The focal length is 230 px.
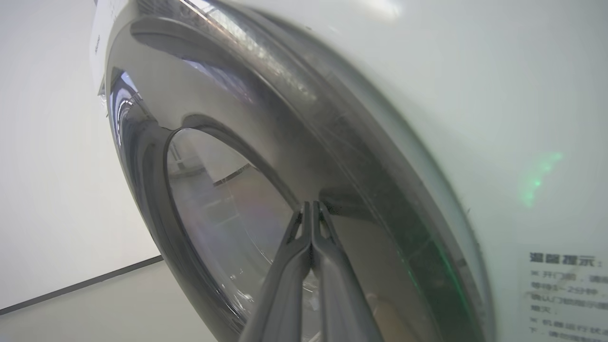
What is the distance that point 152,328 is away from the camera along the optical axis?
854 mm

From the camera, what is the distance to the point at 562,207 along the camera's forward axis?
2.68 inches

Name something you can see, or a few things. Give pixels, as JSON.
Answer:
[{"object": "washing machine door", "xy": [142, 156]}]

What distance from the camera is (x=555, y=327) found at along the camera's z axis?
7.7 centimetres

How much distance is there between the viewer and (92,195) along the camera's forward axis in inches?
47.18
